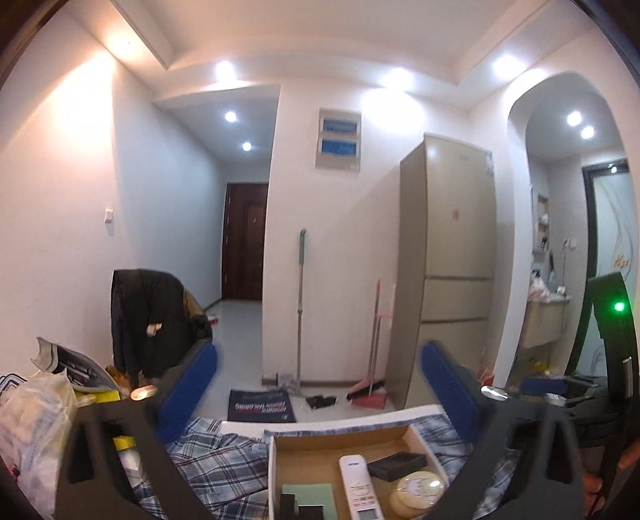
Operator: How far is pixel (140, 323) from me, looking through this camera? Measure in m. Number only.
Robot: 1.100
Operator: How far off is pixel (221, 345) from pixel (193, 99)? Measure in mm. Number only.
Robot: 2498
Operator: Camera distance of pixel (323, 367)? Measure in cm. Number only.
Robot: 174.7
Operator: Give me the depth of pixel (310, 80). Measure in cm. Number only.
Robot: 156.7
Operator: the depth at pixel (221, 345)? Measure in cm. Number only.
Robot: 238.2
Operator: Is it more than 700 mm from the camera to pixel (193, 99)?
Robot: yep
